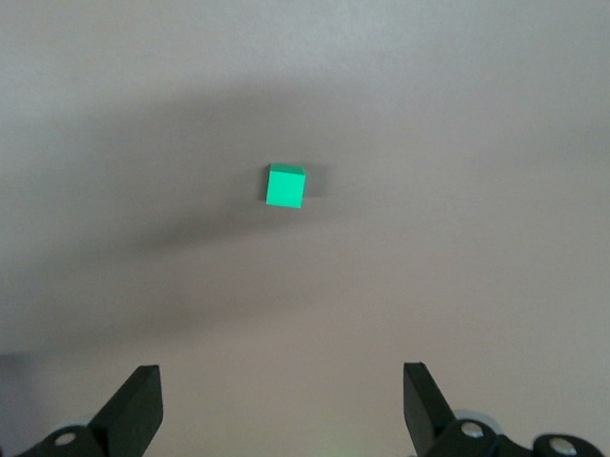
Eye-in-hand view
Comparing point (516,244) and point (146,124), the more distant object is point (516,244).
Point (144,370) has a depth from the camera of 144 mm.
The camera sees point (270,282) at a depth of 498 mm.
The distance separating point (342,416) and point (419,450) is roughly 496 mm.
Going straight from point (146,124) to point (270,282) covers 223 mm.
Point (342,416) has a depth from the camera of 584 mm.
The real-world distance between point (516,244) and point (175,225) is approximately 405 mm.
